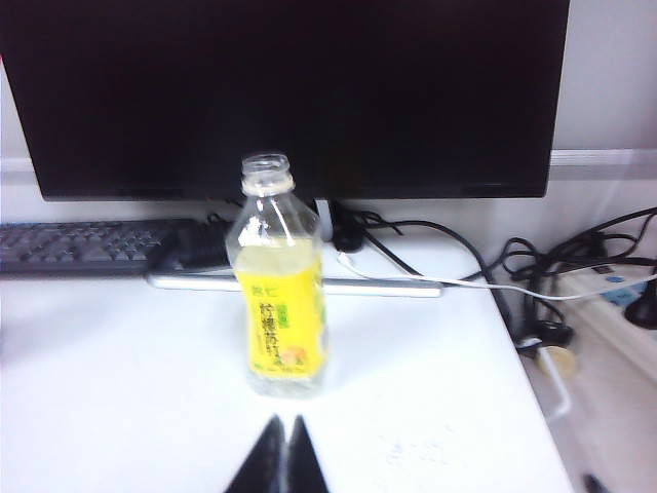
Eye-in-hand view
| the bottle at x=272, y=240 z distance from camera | 11.3in |
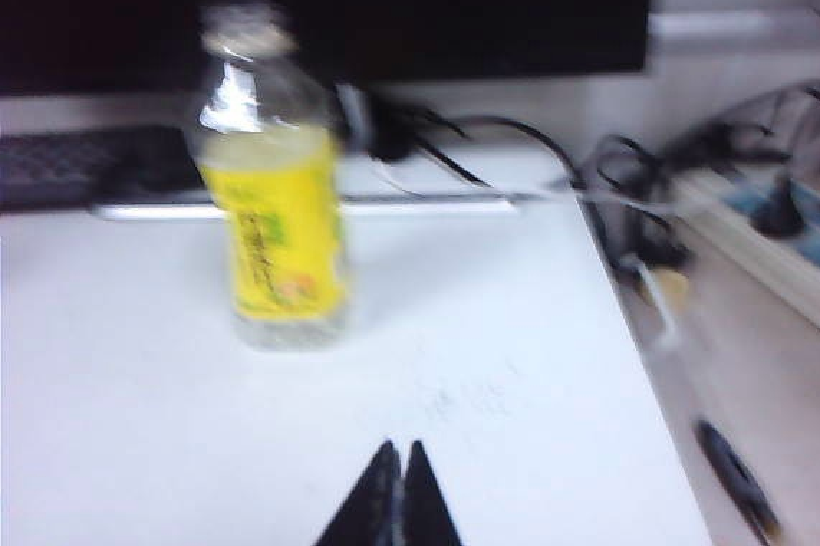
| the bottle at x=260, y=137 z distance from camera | 11.1in |
